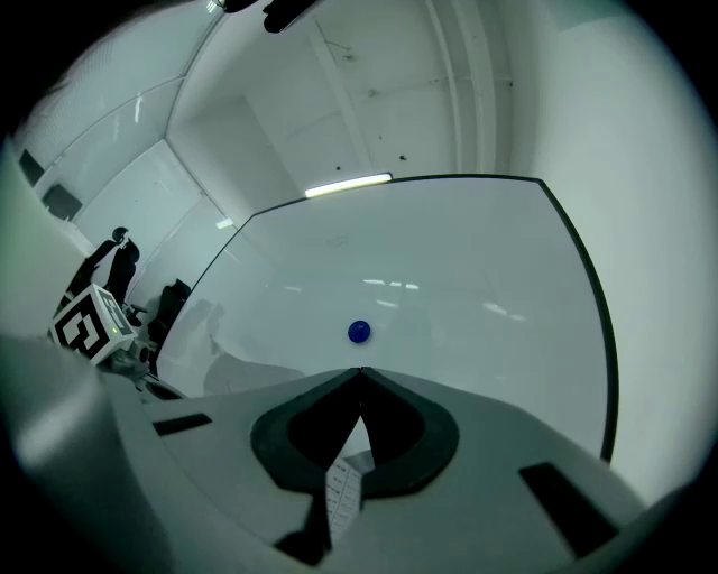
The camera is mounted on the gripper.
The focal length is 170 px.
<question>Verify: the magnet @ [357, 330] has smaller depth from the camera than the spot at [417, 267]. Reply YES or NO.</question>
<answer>YES</answer>
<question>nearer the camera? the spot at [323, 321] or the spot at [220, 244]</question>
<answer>spot at [323, 321]</answer>
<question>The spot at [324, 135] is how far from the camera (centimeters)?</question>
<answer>193.8</answer>
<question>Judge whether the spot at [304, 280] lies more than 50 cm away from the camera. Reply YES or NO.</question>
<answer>NO</answer>
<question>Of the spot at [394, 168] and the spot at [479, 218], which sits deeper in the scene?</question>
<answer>spot at [394, 168]</answer>
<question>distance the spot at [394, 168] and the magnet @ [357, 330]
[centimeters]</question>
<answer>249.2</answer>
